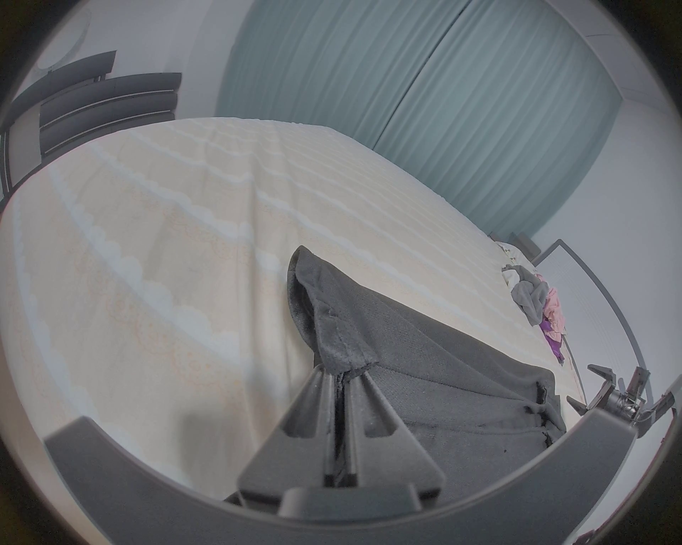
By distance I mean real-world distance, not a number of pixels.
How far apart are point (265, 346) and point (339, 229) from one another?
154 millimetres

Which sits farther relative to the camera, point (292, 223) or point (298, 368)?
point (292, 223)

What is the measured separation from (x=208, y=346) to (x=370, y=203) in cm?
31.5

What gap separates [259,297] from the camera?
0.115 m

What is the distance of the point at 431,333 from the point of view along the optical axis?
0.158m

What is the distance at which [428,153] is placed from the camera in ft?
3.863

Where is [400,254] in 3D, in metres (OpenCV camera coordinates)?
(0.082, -0.025, 0.244)

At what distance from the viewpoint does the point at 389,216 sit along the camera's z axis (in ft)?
1.045

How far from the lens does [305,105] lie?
1.137 meters

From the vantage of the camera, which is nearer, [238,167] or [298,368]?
[298,368]

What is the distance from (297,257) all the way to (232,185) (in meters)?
0.125

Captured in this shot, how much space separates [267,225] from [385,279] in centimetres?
12.9

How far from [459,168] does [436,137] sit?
30.1cm

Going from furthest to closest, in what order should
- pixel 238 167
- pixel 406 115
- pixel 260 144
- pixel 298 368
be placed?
pixel 406 115 → pixel 260 144 → pixel 238 167 → pixel 298 368

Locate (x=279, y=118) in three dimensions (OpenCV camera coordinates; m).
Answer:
(-0.519, -1.312, 1.236)

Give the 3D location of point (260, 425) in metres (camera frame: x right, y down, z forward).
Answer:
(-0.038, 0.072, 0.067)

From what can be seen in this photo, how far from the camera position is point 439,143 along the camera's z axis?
1.107 meters

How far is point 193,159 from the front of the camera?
6.92 inches

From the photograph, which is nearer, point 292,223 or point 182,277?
point 182,277

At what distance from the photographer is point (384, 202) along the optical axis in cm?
36.0

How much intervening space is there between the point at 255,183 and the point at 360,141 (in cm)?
141.8

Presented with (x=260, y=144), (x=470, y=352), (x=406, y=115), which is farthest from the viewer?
(x=406, y=115)

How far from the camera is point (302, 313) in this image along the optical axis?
116 mm
